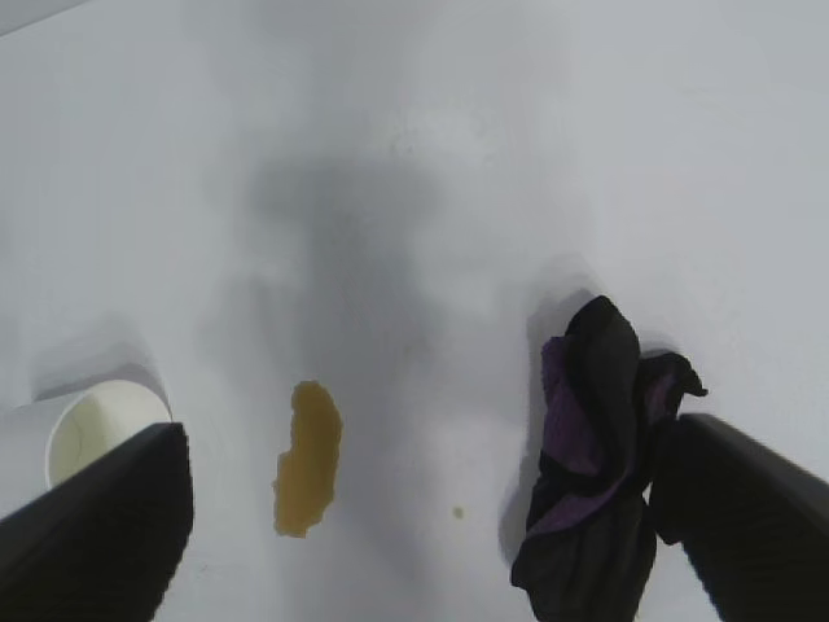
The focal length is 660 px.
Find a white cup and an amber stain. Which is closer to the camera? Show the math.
White cup: pixel (84, 430), depth ≈ 38.0 cm
Amber stain: pixel (303, 486), depth ≈ 33.0 cm
Comparison: 33.0 < 38.0
Answer: amber stain
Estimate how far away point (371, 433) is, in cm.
31.7
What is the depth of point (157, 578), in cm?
10.8
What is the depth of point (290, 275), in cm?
34.1
